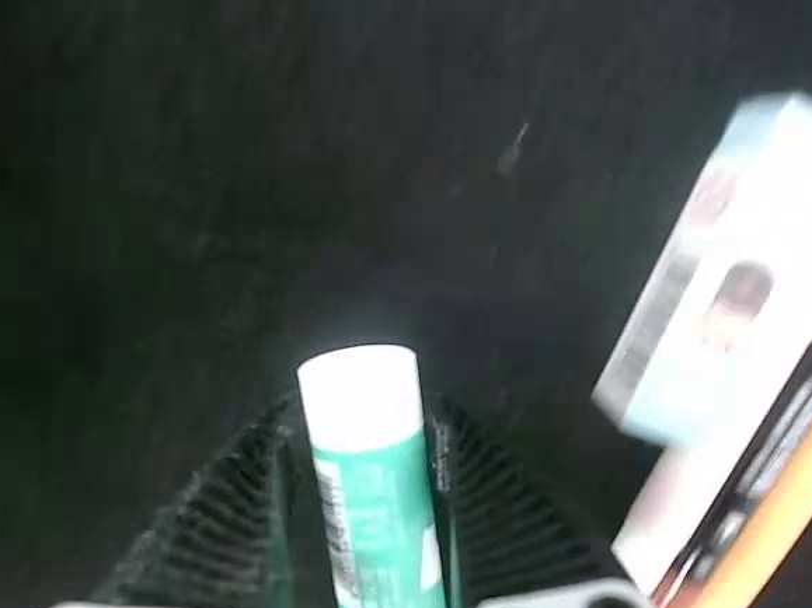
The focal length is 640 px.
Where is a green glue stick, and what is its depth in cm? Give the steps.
Position in the image: (369, 491)
Edges: (325, 518), (432, 505)
Apparent size = √((432 − 325)² + (518 − 505)²) = 108 px
True size ≈ 2.1 cm
Depth = focal length × true size / apparent size = 640 × 2.1 / 108 = 12.4 cm
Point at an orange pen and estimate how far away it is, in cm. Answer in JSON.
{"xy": [780, 512], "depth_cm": 12.6}
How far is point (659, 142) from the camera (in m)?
0.114
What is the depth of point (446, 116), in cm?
11.2
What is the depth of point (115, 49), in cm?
10.8
